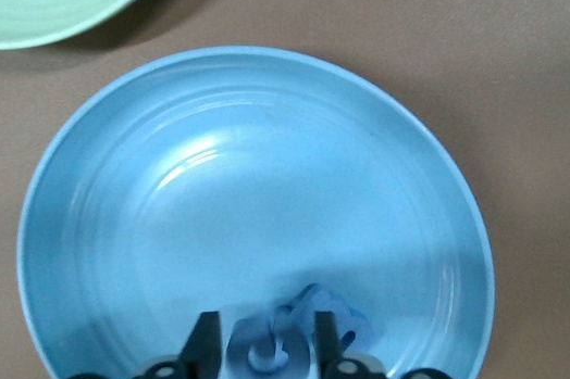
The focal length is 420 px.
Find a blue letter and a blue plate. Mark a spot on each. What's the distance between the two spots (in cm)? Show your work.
Blue letter: pixel (264, 356), depth: about 16.5 cm
Blue plate: pixel (253, 134), depth: about 17.9 cm
Difference across the image: about 8.9 cm
Depth difference = 17.9 - 16.5 = 1.4 cm
Total distance = sqrt(difference across the image^2 + depth difference^2) = sqrt(8.9^2 + 1.4^2) = 9.0 cm
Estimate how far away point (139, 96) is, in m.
0.17
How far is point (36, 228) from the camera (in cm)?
17.9
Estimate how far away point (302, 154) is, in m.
0.18
